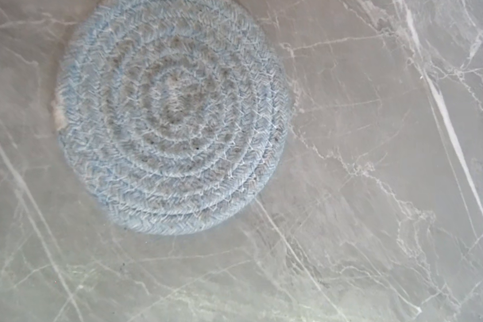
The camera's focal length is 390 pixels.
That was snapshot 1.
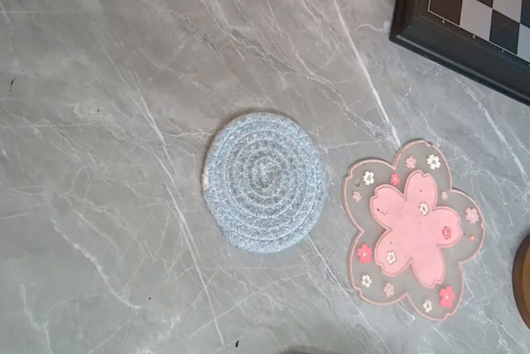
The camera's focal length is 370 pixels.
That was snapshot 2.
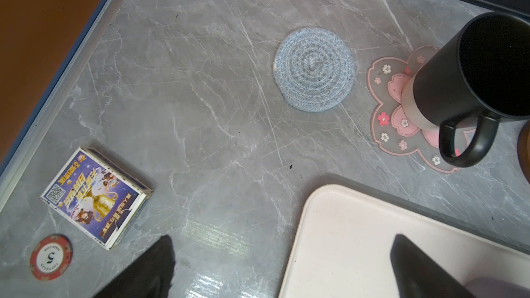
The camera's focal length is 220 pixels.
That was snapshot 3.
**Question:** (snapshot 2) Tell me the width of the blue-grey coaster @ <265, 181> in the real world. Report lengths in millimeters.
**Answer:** ~104mm

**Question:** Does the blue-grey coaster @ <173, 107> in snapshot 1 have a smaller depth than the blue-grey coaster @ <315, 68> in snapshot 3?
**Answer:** yep

